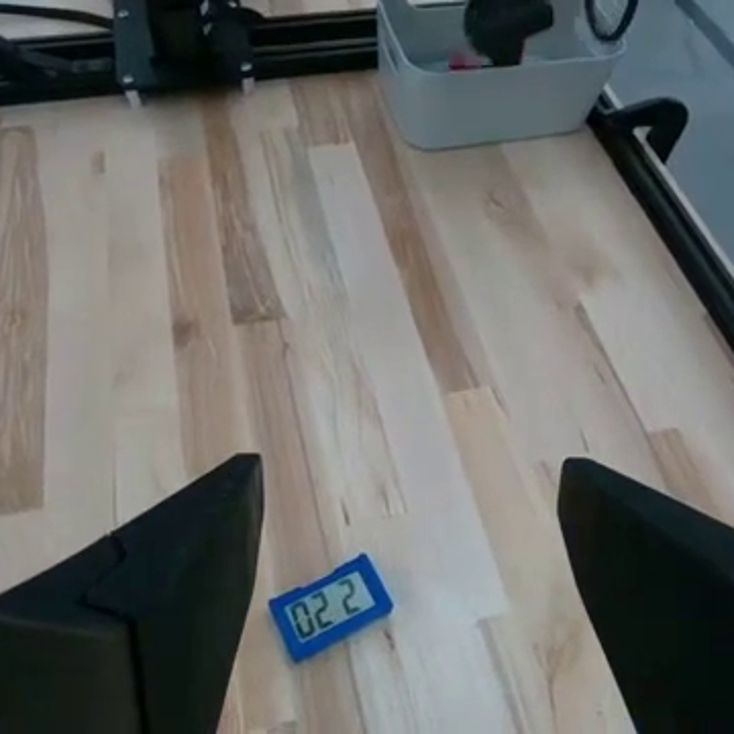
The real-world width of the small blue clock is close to 3 centimeters.
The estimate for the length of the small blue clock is 6 centimeters.
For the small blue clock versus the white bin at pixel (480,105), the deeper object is the white bin.
